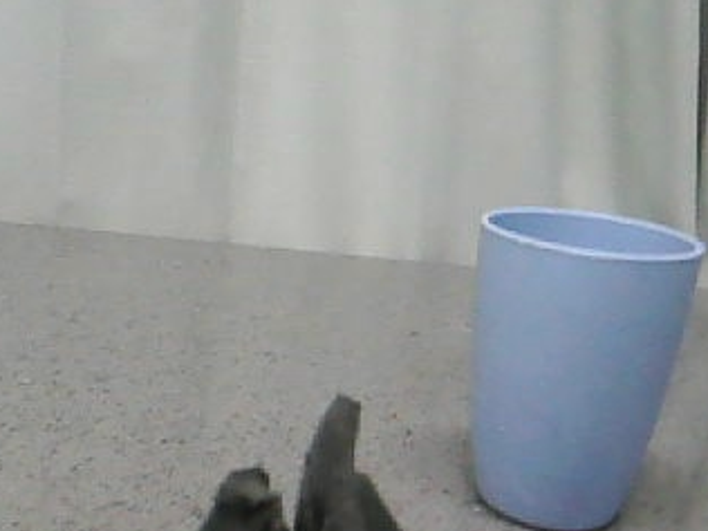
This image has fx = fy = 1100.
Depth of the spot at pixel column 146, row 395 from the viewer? 0.49 m
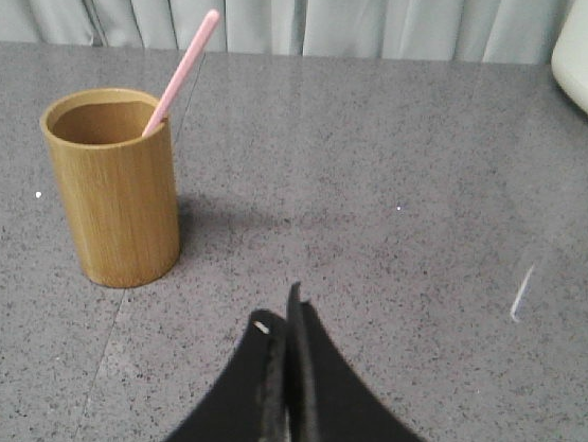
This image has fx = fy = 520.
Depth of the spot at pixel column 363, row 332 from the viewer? 0.39 m
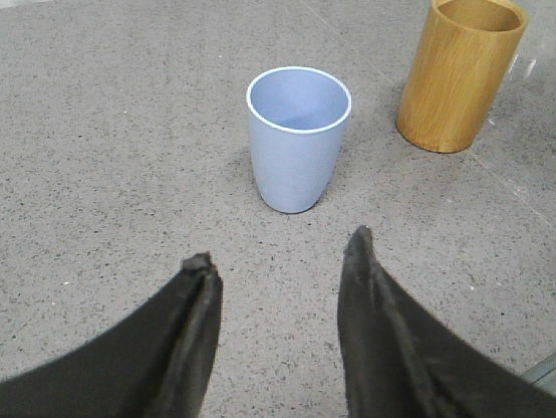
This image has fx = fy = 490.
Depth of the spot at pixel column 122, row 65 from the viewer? 0.55 m
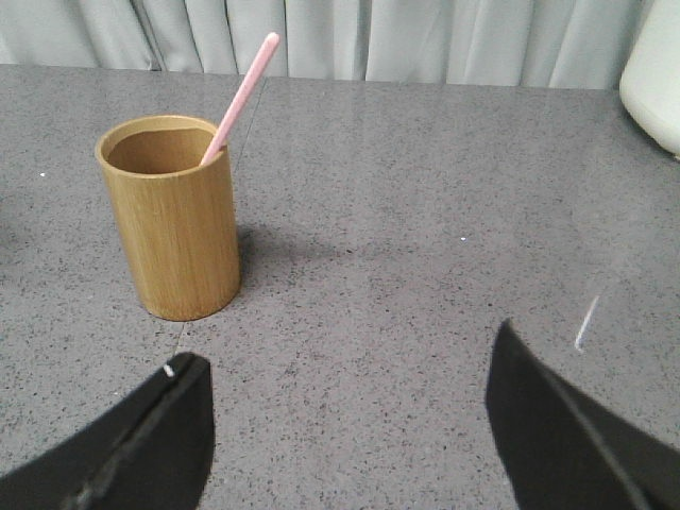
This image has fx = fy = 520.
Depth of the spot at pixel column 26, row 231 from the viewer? 0.47 m
